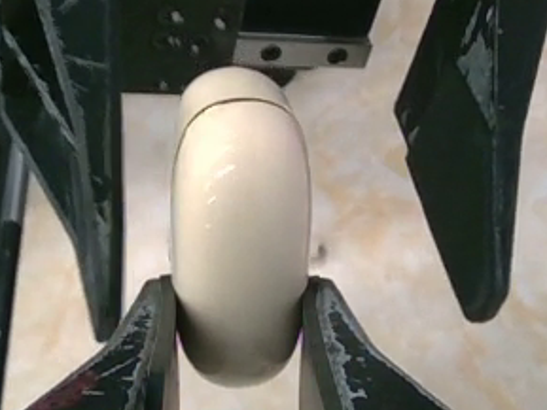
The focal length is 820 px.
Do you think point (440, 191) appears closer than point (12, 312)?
Yes

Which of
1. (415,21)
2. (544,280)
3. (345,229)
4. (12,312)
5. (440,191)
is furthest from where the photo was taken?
(415,21)

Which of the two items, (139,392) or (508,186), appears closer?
(139,392)

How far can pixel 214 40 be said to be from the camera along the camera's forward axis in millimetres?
212

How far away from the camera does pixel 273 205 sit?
0.409 feet

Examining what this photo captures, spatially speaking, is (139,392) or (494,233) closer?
(139,392)

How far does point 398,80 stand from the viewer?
508mm

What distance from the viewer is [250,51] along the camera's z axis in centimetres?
22.6

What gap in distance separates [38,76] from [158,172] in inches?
12.76

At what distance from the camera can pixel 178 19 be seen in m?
0.205

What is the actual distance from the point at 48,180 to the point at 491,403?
9.99 inches

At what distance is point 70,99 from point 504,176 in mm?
95

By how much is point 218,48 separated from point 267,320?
3.99 inches

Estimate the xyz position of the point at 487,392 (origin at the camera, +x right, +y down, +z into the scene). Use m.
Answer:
(0.098, 0.085, 0.375)

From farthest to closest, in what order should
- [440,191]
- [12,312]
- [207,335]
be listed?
[12,312]
[440,191]
[207,335]

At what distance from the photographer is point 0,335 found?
1.531 ft

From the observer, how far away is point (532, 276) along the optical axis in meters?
0.403

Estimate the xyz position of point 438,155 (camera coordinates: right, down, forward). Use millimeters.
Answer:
(41, -12, 205)

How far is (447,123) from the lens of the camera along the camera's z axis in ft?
0.660

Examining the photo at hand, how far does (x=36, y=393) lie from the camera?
436mm

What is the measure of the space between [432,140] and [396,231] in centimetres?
23.5

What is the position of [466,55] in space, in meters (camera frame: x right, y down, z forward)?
(0.045, -0.035, 0.192)

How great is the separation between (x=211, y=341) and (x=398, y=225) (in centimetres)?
31.8
